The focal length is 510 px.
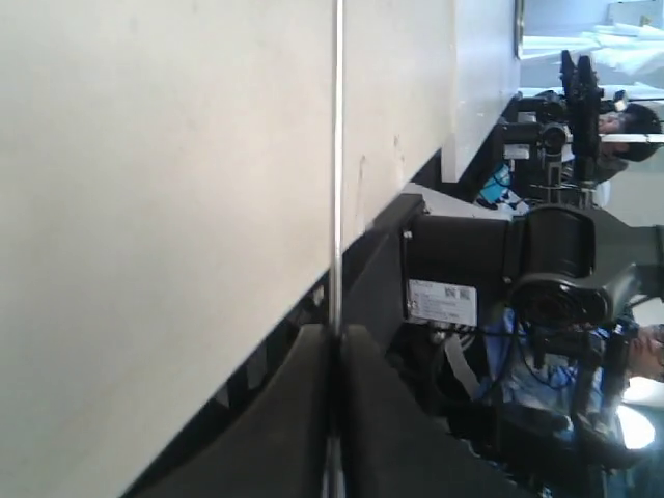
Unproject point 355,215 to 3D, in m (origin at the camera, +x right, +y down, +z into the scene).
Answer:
(0.021, -0.009, 0.416)

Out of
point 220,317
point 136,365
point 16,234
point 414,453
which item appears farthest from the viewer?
point 220,317

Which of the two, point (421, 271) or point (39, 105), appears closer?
point (39, 105)

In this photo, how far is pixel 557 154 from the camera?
136.5 centimetres

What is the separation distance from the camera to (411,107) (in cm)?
56.6

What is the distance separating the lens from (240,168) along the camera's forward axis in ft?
0.853

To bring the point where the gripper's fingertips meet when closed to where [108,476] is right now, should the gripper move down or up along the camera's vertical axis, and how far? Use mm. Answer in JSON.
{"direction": "down", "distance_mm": 60}

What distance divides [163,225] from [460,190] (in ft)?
4.841

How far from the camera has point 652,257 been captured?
395 millimetres

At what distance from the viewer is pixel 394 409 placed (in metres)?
0.081

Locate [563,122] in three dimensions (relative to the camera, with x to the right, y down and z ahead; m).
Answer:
(0.673, -0.296, 1.482)

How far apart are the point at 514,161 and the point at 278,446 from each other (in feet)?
4.914

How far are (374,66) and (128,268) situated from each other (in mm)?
319

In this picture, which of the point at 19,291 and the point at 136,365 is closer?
the point at 19,291

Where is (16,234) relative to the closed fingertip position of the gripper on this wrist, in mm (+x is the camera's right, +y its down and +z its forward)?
(-95, -29, 34)

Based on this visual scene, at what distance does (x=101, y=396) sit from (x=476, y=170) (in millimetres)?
1438

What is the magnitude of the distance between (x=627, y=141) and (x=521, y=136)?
429mm

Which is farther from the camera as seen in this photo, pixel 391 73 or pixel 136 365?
pixel 391 73

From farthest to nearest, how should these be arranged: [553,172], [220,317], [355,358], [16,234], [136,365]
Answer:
[553,172] → [220,317] → [136,365] → [16,234] → [355,358]

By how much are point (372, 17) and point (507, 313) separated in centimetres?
28.5

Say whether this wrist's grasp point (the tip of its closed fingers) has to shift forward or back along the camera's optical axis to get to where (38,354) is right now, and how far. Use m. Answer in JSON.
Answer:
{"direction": "forward", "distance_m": 0.042}

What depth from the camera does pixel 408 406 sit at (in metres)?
0.082

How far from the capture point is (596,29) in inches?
134.72

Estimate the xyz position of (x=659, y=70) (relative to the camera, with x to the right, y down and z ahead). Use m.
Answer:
(2.111, -1.000, 3.307)

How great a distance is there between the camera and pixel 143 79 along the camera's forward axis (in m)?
0.198

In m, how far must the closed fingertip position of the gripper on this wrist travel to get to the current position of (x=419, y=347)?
0.410

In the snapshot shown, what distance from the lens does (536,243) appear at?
43.5cm
